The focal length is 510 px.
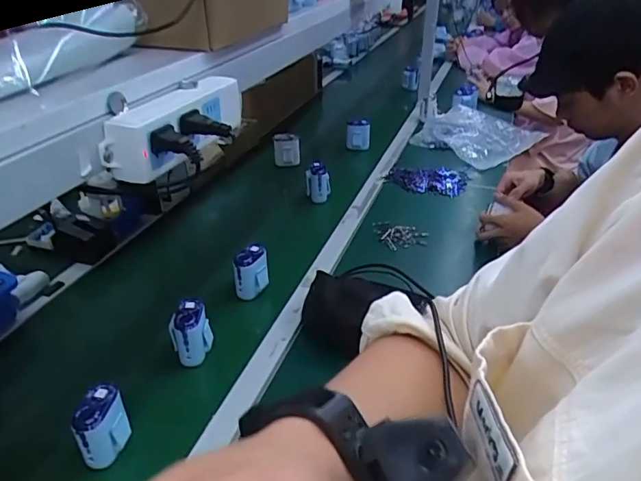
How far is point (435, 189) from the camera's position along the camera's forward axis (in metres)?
1.29

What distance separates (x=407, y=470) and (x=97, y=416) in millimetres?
542

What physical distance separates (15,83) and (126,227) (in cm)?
81.6

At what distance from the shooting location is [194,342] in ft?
2.47

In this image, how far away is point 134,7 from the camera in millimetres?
506

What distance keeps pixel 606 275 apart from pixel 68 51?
1.358ft

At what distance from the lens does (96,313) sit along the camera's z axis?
1.02m

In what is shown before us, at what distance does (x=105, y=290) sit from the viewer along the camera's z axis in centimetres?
101.7

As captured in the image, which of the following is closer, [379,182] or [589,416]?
[589,416]

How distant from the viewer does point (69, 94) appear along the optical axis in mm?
384

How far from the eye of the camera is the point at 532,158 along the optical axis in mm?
1816

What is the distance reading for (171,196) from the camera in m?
1.19

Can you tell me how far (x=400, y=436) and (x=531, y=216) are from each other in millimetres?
951

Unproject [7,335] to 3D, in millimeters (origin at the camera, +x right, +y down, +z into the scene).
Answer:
(-523, 159, 846)

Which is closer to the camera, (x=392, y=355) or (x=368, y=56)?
(x=392, y=355)

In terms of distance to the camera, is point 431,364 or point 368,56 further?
point 368,56

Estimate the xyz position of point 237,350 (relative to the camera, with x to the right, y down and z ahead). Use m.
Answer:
(-0.152, 0.202, 0.931)

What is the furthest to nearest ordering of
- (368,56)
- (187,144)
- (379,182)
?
(368,56)
(379,182)
(187,144)

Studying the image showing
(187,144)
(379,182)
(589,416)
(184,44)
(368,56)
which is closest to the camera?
(589,416)

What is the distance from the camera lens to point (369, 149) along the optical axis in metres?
1.52

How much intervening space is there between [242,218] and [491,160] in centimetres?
72.7

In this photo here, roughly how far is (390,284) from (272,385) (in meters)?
0.27

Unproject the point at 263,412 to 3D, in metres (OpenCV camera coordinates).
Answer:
(-0.024, 0.072, 0.212)
